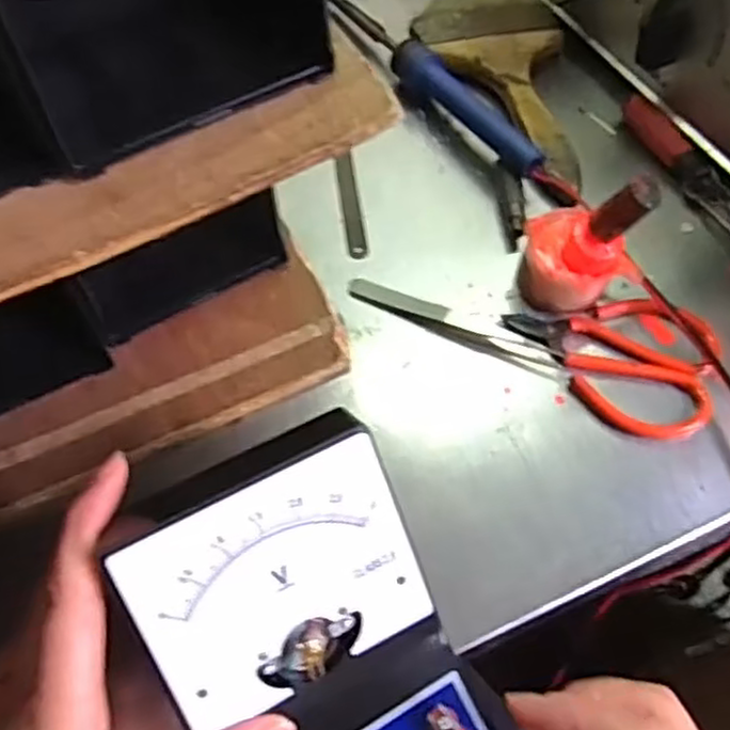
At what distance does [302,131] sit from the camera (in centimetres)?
25.9

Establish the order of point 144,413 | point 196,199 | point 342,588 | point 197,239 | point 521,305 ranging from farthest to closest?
1. point 197,239
2. point 521,305
3. point 144,413
4. point 342,588
5. point 196,199

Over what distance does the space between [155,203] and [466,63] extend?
0.308 meters

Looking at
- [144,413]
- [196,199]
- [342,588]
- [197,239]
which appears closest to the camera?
[196,199]

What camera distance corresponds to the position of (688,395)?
37.2cm

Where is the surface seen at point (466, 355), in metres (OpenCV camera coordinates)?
(0.052, -0.005, 0.388)

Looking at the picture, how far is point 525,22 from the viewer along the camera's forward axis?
0.488m

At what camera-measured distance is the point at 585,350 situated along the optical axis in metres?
0.386

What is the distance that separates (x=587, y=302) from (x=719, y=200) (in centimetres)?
12.3

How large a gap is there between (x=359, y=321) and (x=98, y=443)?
0.448 feet

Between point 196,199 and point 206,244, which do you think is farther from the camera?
point 206,244

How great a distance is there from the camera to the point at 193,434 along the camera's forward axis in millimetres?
361

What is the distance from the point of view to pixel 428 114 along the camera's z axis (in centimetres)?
47.6

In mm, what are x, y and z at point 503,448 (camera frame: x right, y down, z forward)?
(66, 39, 359)

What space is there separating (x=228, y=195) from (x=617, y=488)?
22.1 centimetres

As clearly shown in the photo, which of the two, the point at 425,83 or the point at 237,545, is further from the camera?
the point at 425,83

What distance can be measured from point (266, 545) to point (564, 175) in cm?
28.9

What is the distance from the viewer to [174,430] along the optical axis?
0.362 meters

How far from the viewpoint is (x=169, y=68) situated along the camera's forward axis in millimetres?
318

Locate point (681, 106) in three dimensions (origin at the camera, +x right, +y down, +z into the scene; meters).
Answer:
(0.195, -0.160, 0.453)

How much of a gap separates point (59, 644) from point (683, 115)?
1.419 feet

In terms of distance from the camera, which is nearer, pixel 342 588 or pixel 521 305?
pixel 342 588

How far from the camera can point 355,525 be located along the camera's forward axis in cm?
27.2
